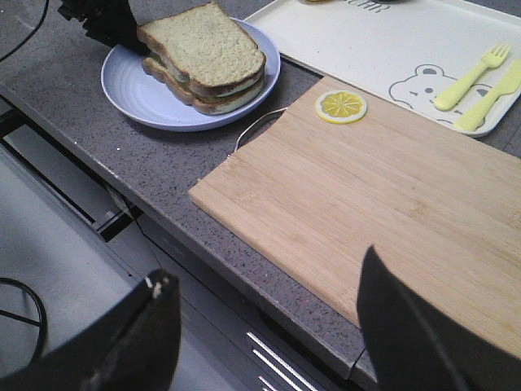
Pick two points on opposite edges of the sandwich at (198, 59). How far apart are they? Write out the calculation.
Actual size ≈ 12.0 cm
Edge pixels: (170, 89), (235, 22)
Apparent size = √((235 − 170)² + (89 − 22)²) = 93 px
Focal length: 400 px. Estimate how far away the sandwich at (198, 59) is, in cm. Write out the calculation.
Distance from the camera = focal length × actual size / apparent size = 400 × 12.0 / 93 = 51.6 cm
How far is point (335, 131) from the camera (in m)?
0.441
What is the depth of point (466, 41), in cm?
55.3
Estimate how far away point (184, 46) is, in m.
0.487
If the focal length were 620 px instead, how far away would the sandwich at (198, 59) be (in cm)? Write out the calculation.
Distance from the camera = focal length × actual size / apparent size = 620 × 12.0 / 93 = 80.0 cm
